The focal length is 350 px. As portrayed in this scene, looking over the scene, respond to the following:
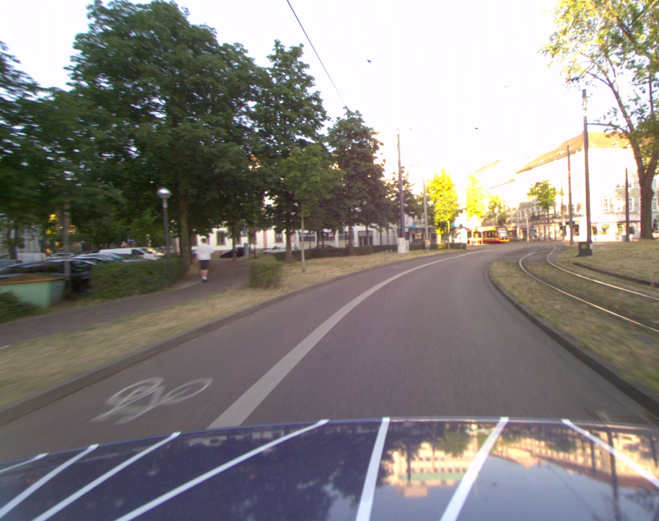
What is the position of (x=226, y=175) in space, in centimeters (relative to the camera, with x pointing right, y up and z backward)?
(-415, 364, -1559)

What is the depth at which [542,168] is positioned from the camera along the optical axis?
69300 mm

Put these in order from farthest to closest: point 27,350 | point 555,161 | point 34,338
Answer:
point 555,161
point 34,338
point 27,350

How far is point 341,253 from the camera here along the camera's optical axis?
1126 inches

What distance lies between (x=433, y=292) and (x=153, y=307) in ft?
25.0

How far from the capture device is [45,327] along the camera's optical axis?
8.89 meters

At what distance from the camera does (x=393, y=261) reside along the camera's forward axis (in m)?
22.6

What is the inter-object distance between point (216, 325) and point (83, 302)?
7.69 meters

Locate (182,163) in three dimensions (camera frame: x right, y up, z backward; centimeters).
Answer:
(-594, 407, -1569)

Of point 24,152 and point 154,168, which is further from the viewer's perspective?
point 154,168

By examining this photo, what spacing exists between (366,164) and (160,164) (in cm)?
1361

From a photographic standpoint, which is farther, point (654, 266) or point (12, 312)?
point (654, 266)

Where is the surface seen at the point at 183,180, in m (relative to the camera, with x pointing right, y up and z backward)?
(-6.16, 3.52, -16.46)

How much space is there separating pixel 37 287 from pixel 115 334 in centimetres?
505

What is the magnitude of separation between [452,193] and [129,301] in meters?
39.0

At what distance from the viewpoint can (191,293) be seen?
12.6 meters

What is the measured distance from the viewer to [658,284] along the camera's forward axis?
7.92m

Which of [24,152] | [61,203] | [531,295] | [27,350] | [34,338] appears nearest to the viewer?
[27,350]

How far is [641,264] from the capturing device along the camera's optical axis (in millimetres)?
11241

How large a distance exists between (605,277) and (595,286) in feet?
6.17

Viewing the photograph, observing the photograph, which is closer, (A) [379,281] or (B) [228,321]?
(B) [228,321]

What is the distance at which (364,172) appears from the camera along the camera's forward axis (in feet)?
86.1

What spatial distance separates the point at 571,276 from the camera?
1146 centimetres
